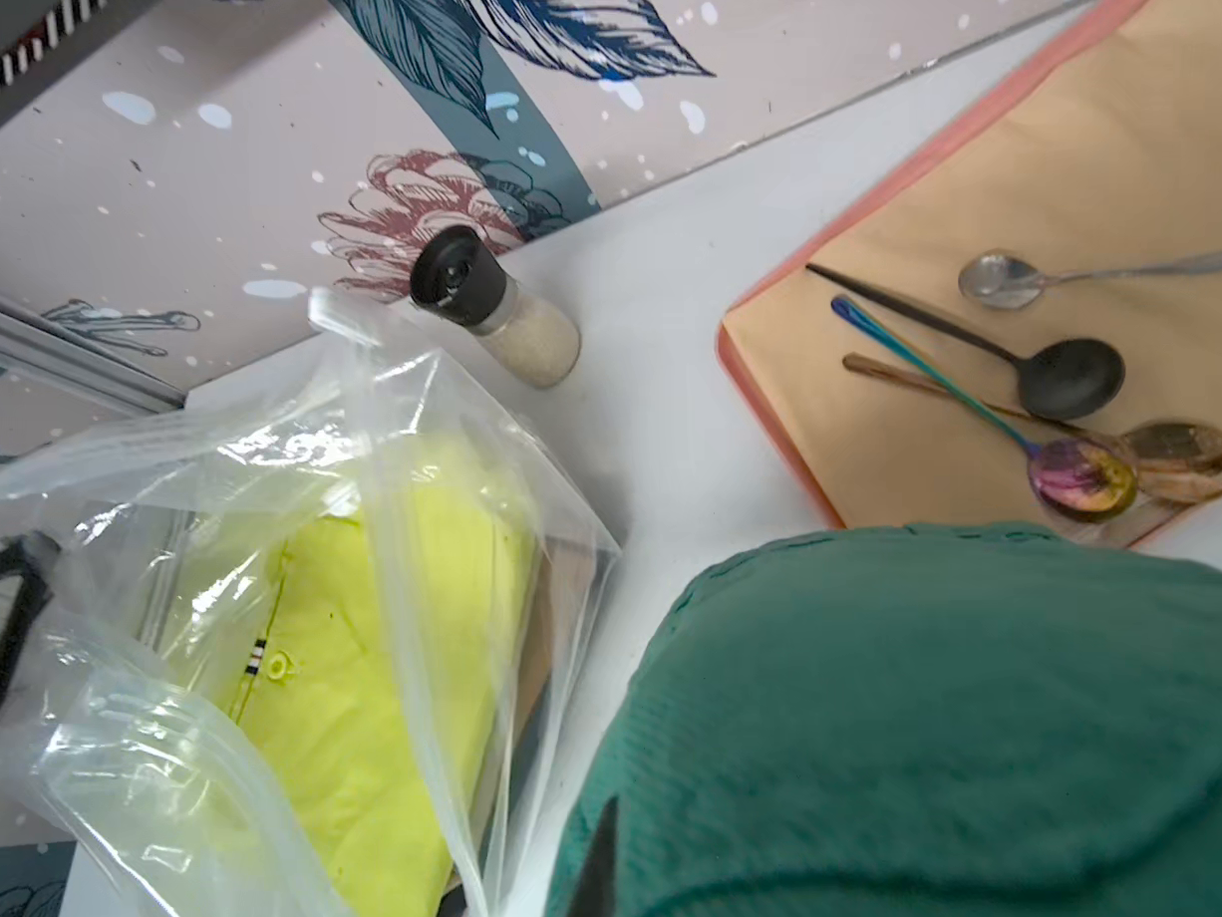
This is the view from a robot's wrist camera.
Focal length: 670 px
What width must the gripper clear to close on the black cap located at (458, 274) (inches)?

2.7

